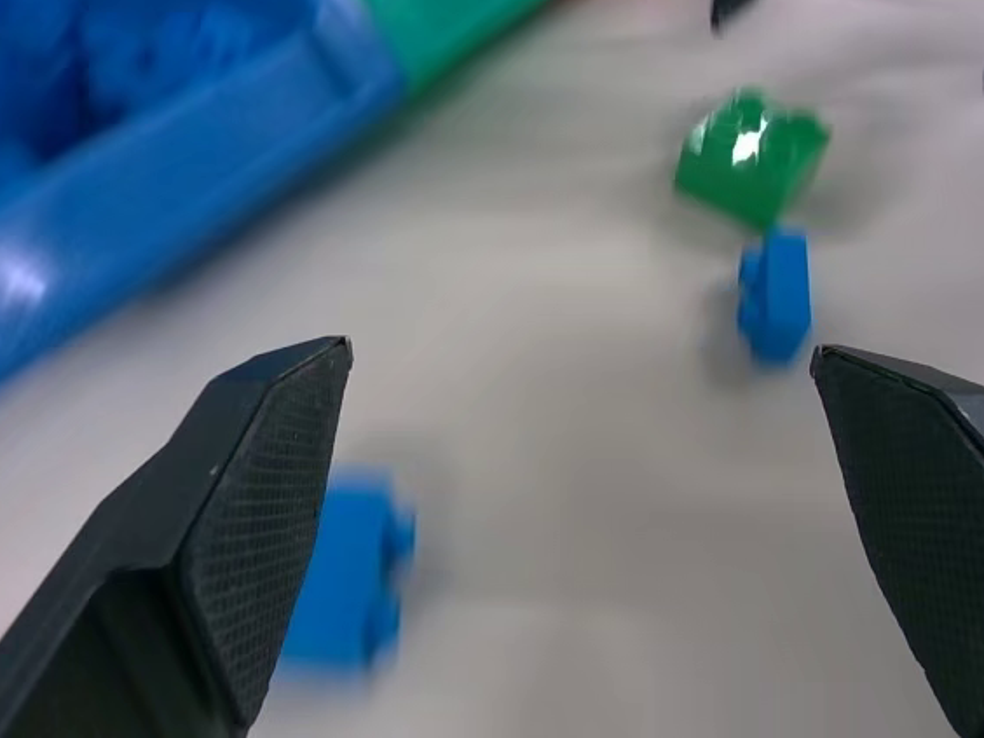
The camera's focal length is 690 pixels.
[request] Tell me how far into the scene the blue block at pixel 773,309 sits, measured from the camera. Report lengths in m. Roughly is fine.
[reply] 0.16 meters
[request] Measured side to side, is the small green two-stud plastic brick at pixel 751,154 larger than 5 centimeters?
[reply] no
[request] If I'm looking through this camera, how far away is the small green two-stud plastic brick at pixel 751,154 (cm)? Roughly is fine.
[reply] 19 centimeters
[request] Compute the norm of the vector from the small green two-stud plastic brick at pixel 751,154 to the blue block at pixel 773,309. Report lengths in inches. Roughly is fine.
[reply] 2 inches
